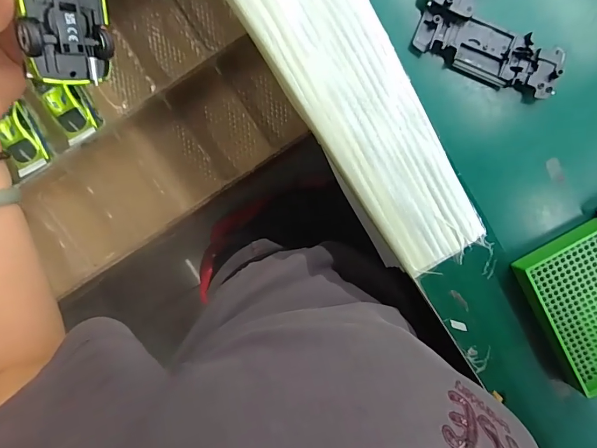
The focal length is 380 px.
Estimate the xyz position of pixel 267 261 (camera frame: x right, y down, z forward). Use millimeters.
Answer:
(-33, 41, 411)

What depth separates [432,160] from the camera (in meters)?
0.332

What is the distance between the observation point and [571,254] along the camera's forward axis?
32.9 centimetres

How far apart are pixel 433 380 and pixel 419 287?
0.131 metres

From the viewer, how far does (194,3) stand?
54.7 centimetres

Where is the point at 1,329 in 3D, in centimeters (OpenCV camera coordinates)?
(-21.3, 7.6, 28.5)

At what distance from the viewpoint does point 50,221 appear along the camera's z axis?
56.4cm

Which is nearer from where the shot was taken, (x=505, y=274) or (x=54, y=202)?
(x=505, y=274)

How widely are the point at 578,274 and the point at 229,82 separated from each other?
19.12 inches

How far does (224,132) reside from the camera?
56.5cm

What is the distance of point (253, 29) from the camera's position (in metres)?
0.322

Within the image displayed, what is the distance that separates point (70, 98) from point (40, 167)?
0.102 m

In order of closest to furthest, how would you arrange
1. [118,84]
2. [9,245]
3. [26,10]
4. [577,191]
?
[26,10]
[9,245]
[577,191]
[118,84]

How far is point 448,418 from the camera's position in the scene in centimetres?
21.3

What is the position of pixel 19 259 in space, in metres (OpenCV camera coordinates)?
(-0.213, 0.027, 0.303)

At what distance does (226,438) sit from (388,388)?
9.0 cm

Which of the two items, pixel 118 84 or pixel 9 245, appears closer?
pixel 9 245

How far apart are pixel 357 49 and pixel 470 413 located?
283mm

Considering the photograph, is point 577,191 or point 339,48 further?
point 577,191

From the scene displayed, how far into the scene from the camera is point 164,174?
0.563 meters

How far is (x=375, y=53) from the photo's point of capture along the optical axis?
0.321 m

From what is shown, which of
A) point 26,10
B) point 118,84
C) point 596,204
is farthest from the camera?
point 118,84

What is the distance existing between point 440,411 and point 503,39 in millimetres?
301
